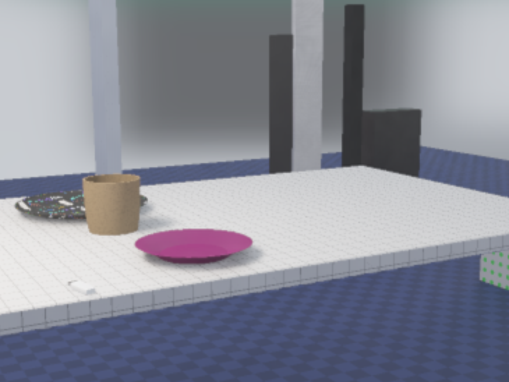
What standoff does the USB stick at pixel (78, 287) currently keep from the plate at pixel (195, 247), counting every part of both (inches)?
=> 5 in.
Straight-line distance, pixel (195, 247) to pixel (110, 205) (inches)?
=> 7 in.
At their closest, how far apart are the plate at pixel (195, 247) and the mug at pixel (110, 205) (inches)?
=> 3 in.
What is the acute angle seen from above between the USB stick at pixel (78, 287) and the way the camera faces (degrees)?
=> 41 degrees.
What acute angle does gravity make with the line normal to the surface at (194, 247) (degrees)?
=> 2 degrees.
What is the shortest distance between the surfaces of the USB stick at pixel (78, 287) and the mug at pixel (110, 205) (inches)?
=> 11 in.
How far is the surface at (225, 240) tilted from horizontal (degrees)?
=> 22 degrees.
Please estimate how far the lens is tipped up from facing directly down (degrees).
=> 80 degrees.
